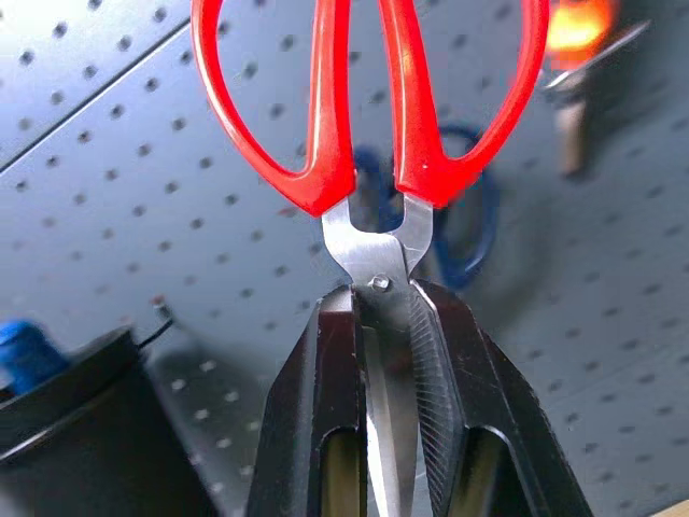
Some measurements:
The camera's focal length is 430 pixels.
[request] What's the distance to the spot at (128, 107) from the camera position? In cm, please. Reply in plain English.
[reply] In camera coordinates, the spot at (128, 107) has a depth of 23.6 centimetres.
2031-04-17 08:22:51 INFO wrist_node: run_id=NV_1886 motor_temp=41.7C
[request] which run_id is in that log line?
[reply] The run_id is NV_1886.
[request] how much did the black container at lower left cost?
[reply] Can't tell from the photo.
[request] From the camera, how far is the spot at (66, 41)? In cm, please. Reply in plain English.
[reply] The distance from the camera to the spot at (66, 41) is 22.9 centimetres.
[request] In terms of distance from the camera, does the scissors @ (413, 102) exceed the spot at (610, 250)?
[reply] No.
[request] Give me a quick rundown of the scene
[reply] A black gripper is holding red-handled scissors by the blades in front of a grey perforated panel. Behind them are some blue loops and a blurry orange item with metal parts. A black container with something blue by it is at the lower left.
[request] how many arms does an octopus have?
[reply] An octopus has eight arms.
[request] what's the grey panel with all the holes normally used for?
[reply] It's a pegboard, normally used for hanging tools and other items.
